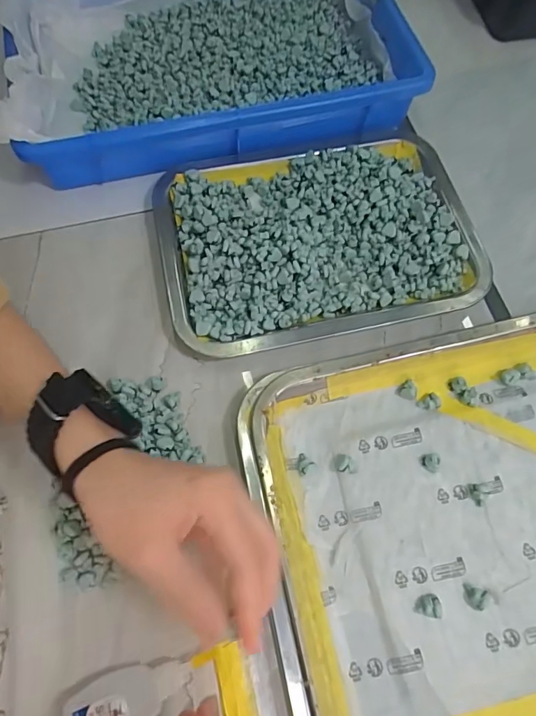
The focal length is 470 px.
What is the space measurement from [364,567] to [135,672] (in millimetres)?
153

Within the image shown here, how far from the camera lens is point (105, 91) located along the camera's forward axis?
48.2 centimetres

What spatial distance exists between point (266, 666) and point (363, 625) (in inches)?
2.57

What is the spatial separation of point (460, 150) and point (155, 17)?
0.385 metres

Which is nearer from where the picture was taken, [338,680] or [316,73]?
[338,680]

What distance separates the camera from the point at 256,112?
405 millimetres

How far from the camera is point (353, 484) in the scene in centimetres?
33.5

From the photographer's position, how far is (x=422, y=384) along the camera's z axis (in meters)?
0.362

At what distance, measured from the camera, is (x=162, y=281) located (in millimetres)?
406

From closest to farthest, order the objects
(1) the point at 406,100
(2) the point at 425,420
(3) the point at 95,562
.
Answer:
1. (3) the point at 95,562
2. (2) the point at 425,420
3. (1) the point at 406,100

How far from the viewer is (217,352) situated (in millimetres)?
359

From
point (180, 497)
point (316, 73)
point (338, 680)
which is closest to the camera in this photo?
point (180, 497)

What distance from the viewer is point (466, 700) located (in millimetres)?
289

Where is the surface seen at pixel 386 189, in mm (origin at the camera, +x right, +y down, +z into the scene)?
(107, -152, 424)

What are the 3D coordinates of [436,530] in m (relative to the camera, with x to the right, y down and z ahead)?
(0.113, 0.115, 0.322)

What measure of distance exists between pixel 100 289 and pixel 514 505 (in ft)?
1.172

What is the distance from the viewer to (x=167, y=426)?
348 millimetres

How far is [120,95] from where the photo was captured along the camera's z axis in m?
0.480

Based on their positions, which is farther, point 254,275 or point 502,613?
point 254,275

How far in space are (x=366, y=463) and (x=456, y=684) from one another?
13.7 cm

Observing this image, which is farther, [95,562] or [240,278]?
[240,278]

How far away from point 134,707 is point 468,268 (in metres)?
0.395

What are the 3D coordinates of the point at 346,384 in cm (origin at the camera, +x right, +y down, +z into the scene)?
(5.9, 1.9, 35.7)
